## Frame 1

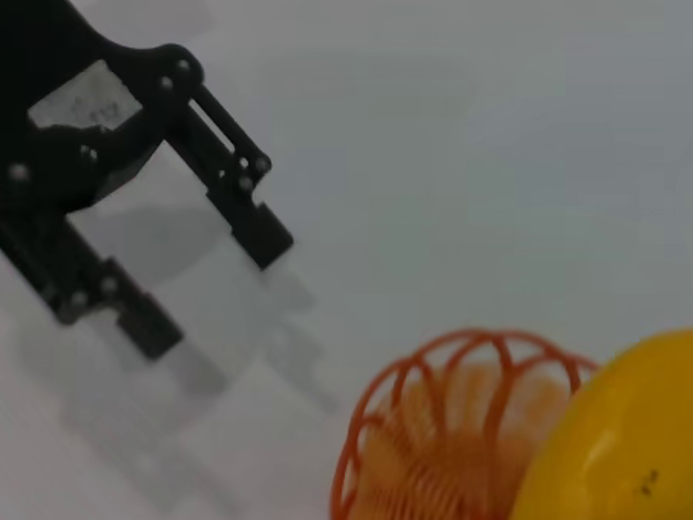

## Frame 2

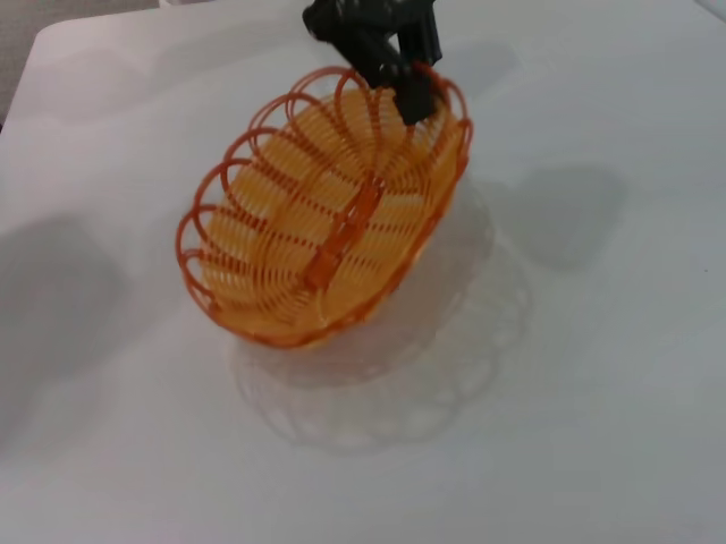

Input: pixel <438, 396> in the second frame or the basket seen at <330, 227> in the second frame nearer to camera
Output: pixel <438, 396> in the second frame
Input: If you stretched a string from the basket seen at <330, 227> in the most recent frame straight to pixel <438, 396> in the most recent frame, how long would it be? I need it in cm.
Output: approx. 13.2 centimetres
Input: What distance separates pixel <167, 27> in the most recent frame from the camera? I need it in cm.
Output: approx. 64.1 centimetres
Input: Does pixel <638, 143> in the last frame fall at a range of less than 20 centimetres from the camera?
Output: no
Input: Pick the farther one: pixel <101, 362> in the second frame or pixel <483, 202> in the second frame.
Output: pixel <483, 202> in the second frame
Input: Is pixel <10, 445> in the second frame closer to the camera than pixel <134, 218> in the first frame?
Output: yes
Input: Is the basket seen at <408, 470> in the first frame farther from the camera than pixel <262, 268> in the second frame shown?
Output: no
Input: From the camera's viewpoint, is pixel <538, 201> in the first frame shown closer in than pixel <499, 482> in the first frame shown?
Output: no
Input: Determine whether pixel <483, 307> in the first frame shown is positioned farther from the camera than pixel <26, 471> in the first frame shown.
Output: yes
